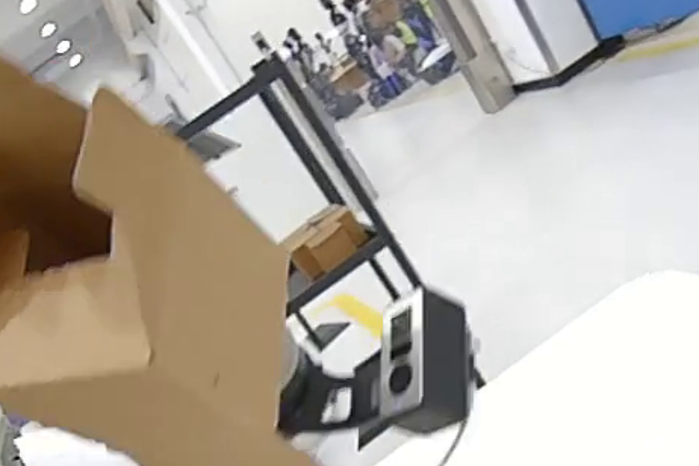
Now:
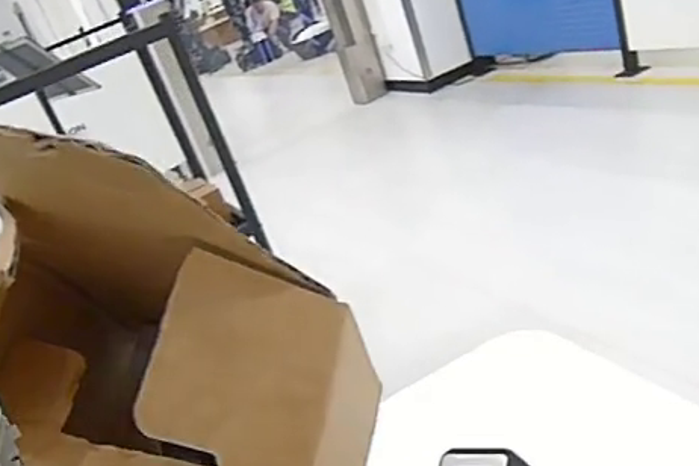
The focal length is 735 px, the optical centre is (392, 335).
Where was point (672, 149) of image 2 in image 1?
out of view
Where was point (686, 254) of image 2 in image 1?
out of view
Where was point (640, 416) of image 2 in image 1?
out of view
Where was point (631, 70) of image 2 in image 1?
out of view
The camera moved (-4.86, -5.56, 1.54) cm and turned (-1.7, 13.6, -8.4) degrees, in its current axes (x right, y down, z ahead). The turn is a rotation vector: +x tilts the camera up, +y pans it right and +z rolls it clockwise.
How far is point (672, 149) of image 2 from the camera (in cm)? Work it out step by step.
Same point in image 1: out of view, so can't triangulate
Depth by eye ≈ 285.8 cm
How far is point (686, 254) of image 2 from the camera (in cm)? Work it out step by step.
Same point in image 1: out of view, so can't triangulate
Depth by eye ≈ 217.2 cm
